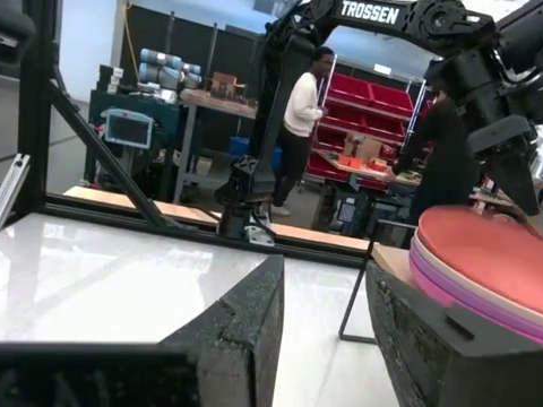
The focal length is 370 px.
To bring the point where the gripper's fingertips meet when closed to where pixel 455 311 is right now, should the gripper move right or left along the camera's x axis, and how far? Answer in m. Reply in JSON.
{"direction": "right", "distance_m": 0.021}

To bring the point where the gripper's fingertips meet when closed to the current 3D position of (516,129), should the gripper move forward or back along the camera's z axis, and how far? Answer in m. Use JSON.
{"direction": "forward", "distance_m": 0.249}

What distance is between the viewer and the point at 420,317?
6.8cm

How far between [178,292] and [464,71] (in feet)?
1.531

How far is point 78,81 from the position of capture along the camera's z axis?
414.5 cm

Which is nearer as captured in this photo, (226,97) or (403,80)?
(226,97)

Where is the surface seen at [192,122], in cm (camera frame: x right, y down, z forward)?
(-56.5, -58.5, 266.9)

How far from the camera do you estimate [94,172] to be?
2663mm

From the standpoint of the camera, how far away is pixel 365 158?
3.187m

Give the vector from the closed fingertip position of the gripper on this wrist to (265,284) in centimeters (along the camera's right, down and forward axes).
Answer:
(-1.6, 0.0, -2.4)

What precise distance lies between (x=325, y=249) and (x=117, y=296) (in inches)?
16.61

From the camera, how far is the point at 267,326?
0.074 meters

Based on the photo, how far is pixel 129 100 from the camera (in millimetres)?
2433

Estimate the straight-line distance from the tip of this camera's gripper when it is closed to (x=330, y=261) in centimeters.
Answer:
63.0

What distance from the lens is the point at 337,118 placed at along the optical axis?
3853mm

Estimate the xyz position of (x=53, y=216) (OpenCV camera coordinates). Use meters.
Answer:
(-0.381, 0.023, 0.651)

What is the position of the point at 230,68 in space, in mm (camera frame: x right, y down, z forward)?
(-424, -1401, 3807)

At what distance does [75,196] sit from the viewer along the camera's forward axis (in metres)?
0.751

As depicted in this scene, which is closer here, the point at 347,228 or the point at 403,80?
the point at 347,228

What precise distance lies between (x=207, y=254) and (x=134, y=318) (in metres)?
0.210

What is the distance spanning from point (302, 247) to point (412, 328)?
0.688m

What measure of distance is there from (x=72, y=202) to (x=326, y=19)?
0.549m

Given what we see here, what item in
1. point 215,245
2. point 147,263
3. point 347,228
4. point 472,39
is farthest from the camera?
point 347,228

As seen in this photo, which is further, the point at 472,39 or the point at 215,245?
the point at 215,245

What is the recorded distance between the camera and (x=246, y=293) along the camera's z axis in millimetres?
79

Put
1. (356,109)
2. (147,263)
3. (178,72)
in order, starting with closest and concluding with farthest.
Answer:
(147,263) < (178,72) < (356,109)

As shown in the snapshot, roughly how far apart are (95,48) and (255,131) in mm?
4229
